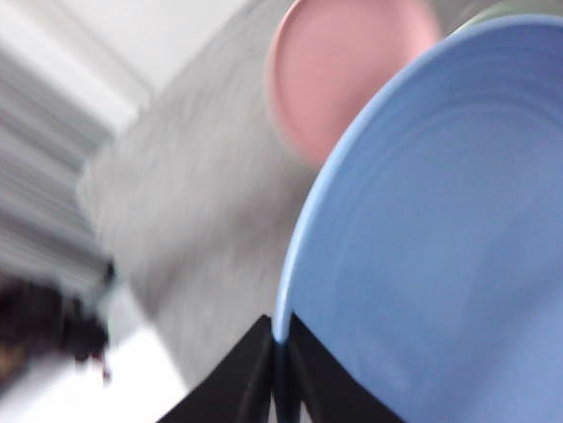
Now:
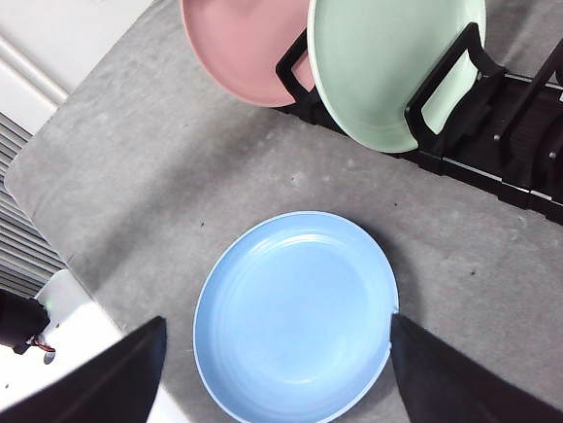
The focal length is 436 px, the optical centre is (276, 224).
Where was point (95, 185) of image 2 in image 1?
[161, 208]
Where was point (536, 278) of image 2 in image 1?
out of view
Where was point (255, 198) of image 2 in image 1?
hidden
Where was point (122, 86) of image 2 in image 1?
[195, 104]
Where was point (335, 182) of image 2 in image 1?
hidden
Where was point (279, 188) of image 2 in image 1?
hidden
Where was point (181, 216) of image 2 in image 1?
[240, 262]
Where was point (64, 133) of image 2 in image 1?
[135, 145]
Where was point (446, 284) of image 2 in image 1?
hidden
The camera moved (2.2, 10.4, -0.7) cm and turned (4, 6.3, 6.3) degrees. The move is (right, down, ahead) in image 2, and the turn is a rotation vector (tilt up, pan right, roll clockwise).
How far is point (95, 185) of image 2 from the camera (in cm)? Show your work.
Match in image 1: (161, 208)
Lens distortion: small
With the camera's turn undone = (161, 208) rotated by (-4, -6.3, -6.3) degrees = (109, 254)
Disparity in y = 254 − 185 = 69 px
Pixels from centre = 254 − 224 = 30 px
Depth = (focal length × move down − pixels from centre × move ahead) ÷ disparity = (436 × 10.4 − 30 × (-0.7)) ÷ 69 = (4534.4 − (-21)) ÷ 69 = 4555.4 ÷ 69 = 66.0 cm
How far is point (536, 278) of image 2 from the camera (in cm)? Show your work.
Match in image 1: out of view, so can't triangulate
Estimated depth ≈ 33.9 cm
